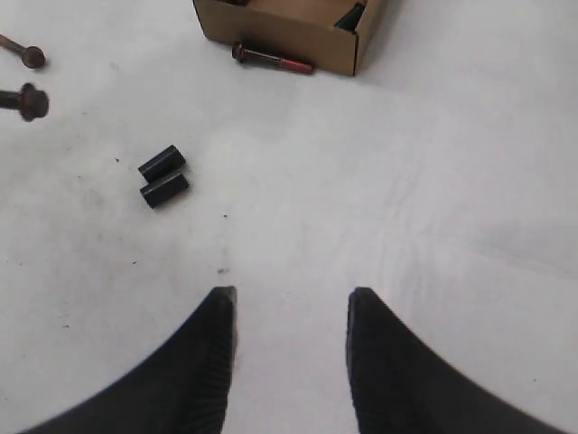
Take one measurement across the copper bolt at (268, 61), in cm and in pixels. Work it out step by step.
Real span: about 7.1 cm
Opposite edges: (232, 49), (307, 74)
Span in pixels = sqrt((307 - 232)^2 + (74 - 49)^2) = 79 px
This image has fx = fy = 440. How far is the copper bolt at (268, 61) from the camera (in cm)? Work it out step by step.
Depth = focal length * real span / span in pixels = 440 * 7.1 / 79 = 39.5 cm
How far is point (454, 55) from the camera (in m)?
0.398
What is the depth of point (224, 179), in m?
0.358
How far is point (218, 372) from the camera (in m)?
0.097
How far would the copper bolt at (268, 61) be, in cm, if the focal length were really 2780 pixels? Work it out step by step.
Depth = focal length * real span / span in pixels = 2780 * 7.1 / 79 = 249.8 cm
